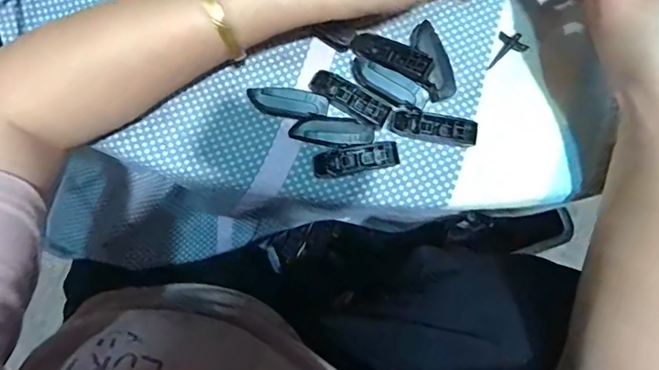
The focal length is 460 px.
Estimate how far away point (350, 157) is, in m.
0.301
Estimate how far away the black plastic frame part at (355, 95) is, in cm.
31.7
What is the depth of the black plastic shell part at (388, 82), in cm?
31.3
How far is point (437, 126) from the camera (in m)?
0.306
